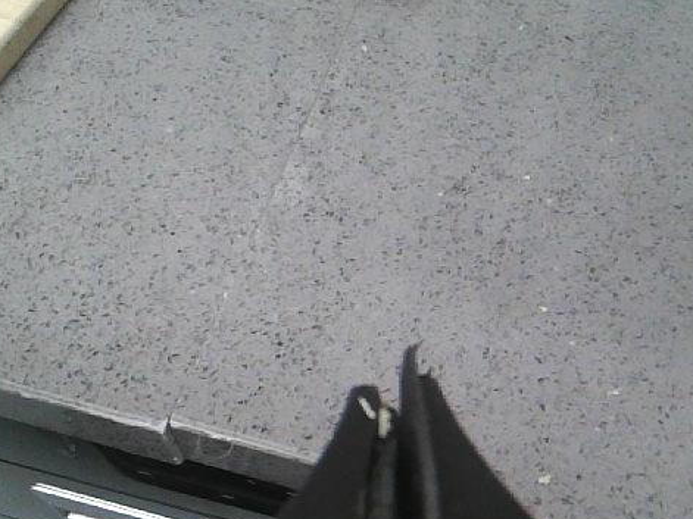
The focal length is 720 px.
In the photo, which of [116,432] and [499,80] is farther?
[499,80]

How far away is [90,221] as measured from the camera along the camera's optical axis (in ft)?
1.09

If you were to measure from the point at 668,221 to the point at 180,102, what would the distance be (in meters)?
0.24

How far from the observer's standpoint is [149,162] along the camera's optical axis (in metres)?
0.35

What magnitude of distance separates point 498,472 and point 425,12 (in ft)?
0.87

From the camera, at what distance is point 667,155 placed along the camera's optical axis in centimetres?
35.5

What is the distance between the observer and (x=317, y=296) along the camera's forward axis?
0.31 meters

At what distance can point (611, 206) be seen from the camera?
1.099ft

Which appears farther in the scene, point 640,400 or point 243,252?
point 243,252

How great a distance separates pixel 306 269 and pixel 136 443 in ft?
0.32

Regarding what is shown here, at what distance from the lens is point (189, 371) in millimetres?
289

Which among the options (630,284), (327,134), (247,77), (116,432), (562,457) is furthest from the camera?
(247,77)

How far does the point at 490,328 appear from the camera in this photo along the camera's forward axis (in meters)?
0.30

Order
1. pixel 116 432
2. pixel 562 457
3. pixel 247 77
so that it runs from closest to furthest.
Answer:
1. pixel 562 457
2. pixel 116 432
3. pixel 247 77

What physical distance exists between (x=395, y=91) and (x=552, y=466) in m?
0.20

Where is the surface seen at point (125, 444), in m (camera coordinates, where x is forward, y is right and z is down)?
(0.297, -0.087, 0.073)

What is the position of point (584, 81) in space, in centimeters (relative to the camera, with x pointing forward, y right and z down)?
(38.4, 12.8, -9.6)

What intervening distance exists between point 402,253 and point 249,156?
91mm

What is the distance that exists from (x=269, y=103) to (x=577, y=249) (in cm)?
16.8

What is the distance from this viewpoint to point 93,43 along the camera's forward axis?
398 mm

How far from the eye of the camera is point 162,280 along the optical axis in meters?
0.31

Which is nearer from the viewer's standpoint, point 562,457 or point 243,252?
point 562,457

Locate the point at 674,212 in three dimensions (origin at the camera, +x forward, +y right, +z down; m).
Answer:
(0.334, 0.154, -0.022)
